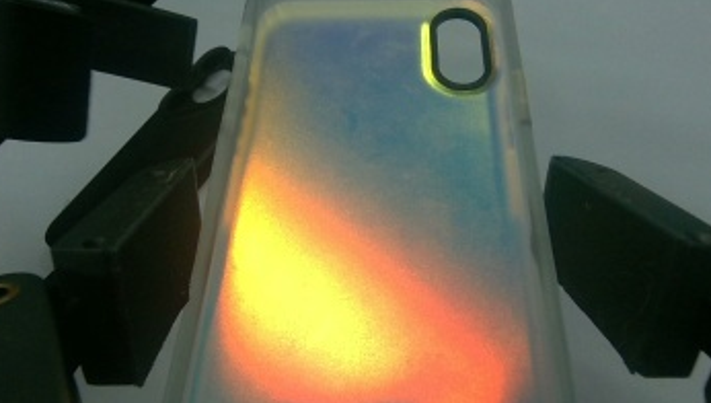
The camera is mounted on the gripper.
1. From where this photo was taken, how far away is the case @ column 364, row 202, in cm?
About 9.0 centimeters from the camera.
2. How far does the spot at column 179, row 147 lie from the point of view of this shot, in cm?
Around 25.2 centimeters.
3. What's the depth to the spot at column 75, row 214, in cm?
Somewhere near 25.0 centimeters.
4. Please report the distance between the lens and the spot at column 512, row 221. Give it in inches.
The spot at column 512, row 221 sits about 3.4 inches away.
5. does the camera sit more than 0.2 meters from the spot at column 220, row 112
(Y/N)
Y.
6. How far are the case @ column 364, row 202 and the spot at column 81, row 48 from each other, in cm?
They're about 5.8 centimeters apart.
